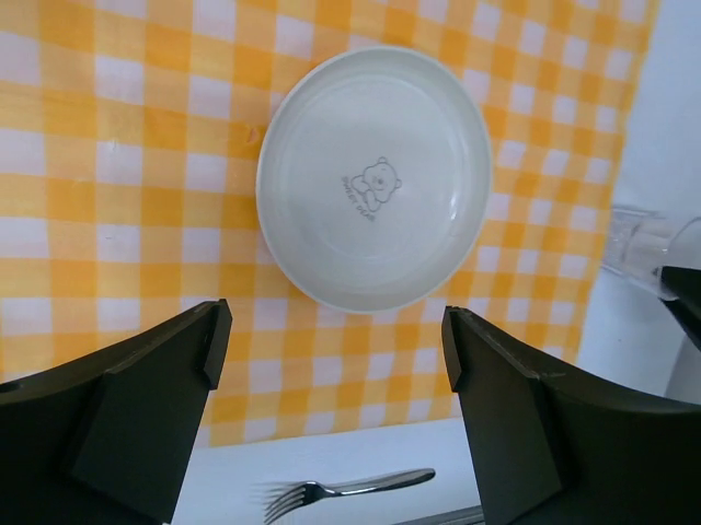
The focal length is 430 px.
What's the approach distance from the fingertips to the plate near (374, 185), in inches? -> 7.2 inches
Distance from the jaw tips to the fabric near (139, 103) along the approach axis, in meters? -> 0.160 meters
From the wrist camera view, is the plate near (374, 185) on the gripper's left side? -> no
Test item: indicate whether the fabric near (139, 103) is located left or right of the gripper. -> left
